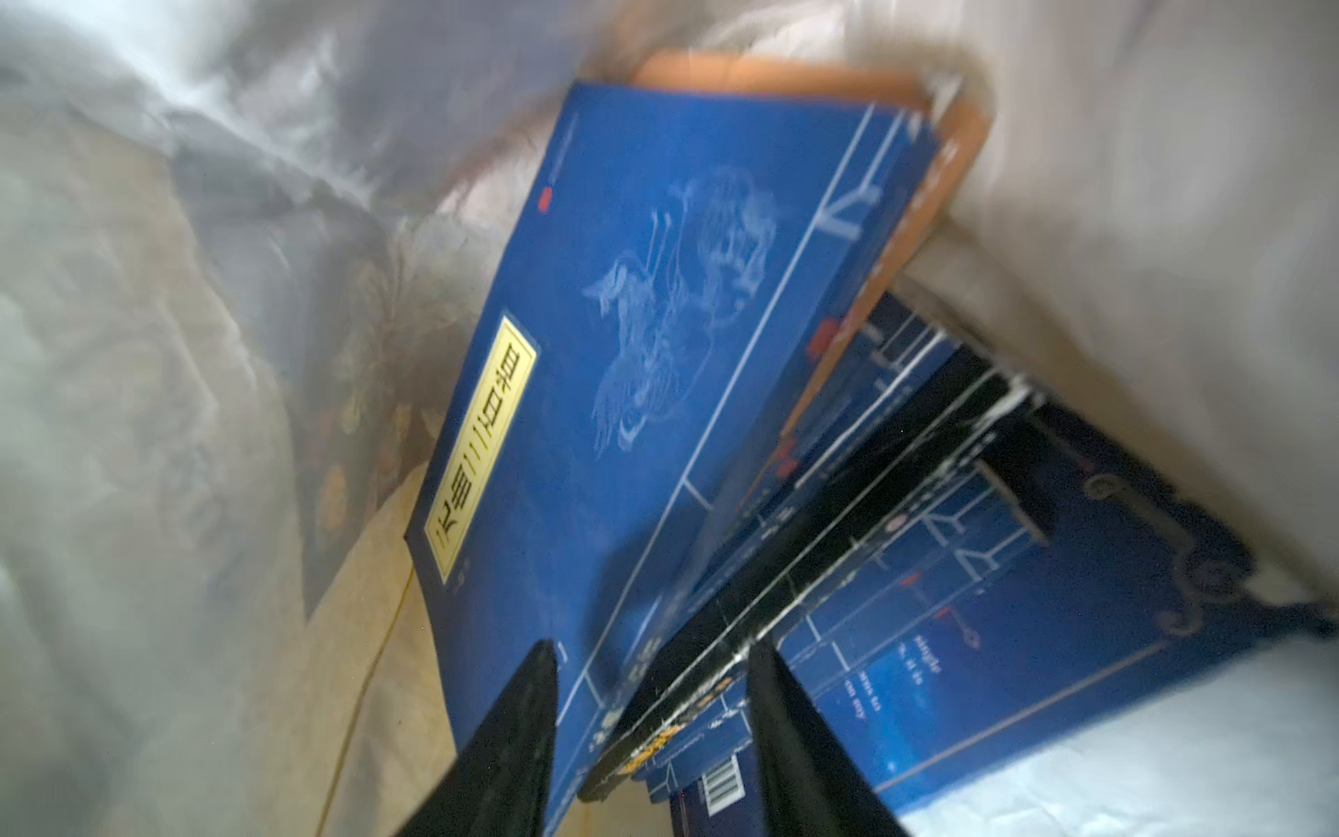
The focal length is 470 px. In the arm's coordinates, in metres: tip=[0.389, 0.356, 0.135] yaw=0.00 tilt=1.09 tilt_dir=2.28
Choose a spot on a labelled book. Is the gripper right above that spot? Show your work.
Labelled book: pixel (653, 326)
Spot straight below the gripper: (873, 632)
Gap right in the image ~ 0.003 m
Gap up in the image ~ 0.069 m
Image right, in the arm's axes = (cos(yaw), sin(yaw)) = (cos(0.00), sin(0.00)) = (1.000, 0.000)
Image up, in the arm's axes = (-sin(yaw), cos(yaw)) = (0.000, 1.000)
Move = gap right * image right + gap up * image up = 0.003 * (1.000, 0.000) + 0.069 * (0.000, 1.000) = (0.003, 0.069) m
Target = tip + move = (0.389, 0.356) + (0.003, 0.069) = (0.392, 0.425) m
Length of the move = sqrt(0.003**2 + 0.069**2) = 0.069 m
Lined up (within 0.02 m)? 0.069 >= 0.02, so no
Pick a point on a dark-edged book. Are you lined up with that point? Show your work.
Dark-edged book: pixel (834, 552)
Spot straight below the gripper: (873, 632)
Gap right in the image ~ 0.005 m (as if seen from straight overhead; perspective puts the point's pixel left of the landing spot)
Gap up in the image ~ 0.023 m
Image right, in the arm's axes = (cos(yaw), sin(yaw)) = (cos(0.00), sin(0.00)) = (1.000, 0.000)
Image up, in the arm's axes = (-sin(yaw), cos(yaw)) = (0.000, 1.000)
Move = gap right * image right + gap up * image up = 0.005 * (1.000, 0.000) + 0.023 * (0.000, 1.000) = (0.005, 0.023) m
Target = tip + move = (0.389, 0.356) + (0.005, 0.023) = (0.394, 0.379) m
Length of the move = sqrt(0.005**2 + 0.023**2) = 0.024 m
Lined up (within 0.02 m)? 0.024 >= 0.02, so no
